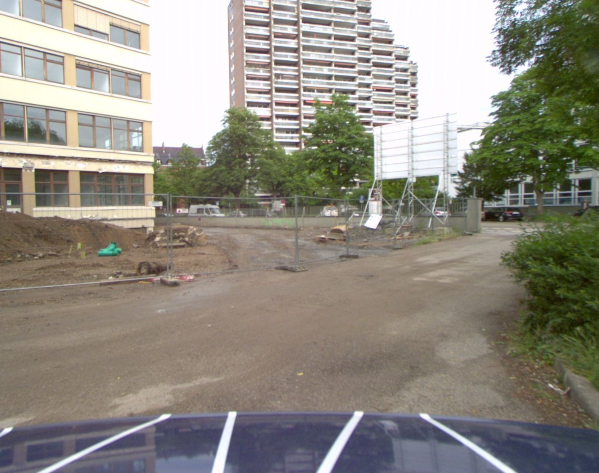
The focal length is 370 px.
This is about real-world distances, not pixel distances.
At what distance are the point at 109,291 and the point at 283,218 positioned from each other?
24.3 m

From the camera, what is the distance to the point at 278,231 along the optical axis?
82.6ft

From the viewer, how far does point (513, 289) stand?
178 inches

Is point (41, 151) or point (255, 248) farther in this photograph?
point (41, 151)

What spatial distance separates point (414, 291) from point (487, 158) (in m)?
42.1

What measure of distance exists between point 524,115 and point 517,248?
37.2m

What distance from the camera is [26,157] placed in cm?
2118

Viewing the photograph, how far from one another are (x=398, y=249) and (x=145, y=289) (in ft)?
33.1

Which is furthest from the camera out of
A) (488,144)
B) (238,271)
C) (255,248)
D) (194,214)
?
(194,214)

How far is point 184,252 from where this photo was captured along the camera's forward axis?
14.8m

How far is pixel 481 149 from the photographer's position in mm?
39121

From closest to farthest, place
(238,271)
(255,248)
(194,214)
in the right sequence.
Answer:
(238,271), (255,248), (194,214)

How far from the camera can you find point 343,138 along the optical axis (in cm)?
3002

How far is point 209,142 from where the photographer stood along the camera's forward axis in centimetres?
4029

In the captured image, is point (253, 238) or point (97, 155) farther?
point (97, 155)

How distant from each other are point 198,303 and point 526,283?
4979 mm

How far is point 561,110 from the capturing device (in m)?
9.56

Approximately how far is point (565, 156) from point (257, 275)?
141 feet

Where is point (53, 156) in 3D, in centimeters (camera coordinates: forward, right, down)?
(2231, -1658, -533)

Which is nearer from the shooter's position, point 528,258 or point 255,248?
point 528,258

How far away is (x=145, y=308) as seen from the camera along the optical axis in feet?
21.1

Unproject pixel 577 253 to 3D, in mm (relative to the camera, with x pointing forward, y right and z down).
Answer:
(3921, 2441, 149)

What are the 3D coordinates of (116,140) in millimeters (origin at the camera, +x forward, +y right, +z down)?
(31294, -16743, -8746)
